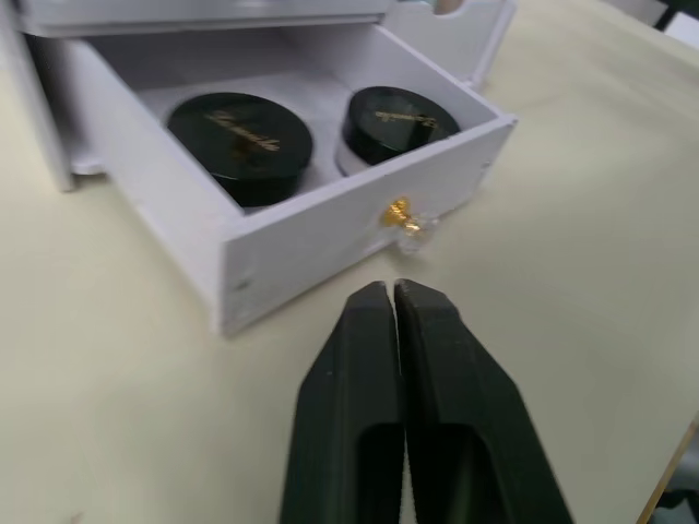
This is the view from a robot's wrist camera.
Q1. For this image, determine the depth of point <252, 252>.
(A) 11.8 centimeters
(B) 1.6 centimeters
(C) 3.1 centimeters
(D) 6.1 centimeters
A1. A

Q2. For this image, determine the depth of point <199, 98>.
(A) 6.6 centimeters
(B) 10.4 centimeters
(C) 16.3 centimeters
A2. C

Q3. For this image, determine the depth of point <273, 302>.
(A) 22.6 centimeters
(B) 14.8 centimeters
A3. B

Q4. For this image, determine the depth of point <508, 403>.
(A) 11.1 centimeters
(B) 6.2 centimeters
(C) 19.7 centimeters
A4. B

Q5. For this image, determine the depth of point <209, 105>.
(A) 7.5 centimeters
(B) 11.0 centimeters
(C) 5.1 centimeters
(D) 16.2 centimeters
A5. D

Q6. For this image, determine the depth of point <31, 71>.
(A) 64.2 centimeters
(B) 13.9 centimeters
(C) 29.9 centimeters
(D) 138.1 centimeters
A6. B

